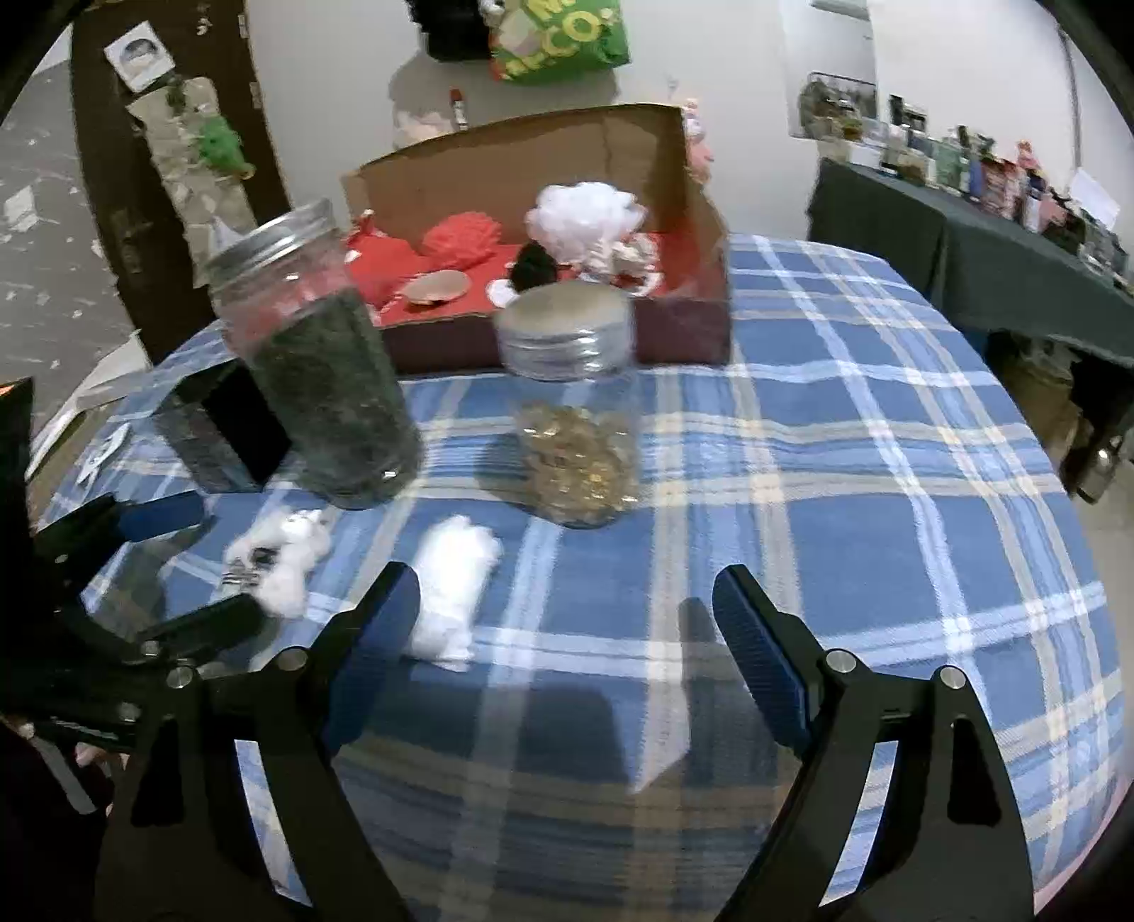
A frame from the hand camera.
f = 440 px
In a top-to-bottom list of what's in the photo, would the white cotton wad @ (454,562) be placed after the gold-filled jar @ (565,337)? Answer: yes
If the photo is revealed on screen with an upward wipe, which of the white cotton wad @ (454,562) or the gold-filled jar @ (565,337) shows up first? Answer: the white cotton wad
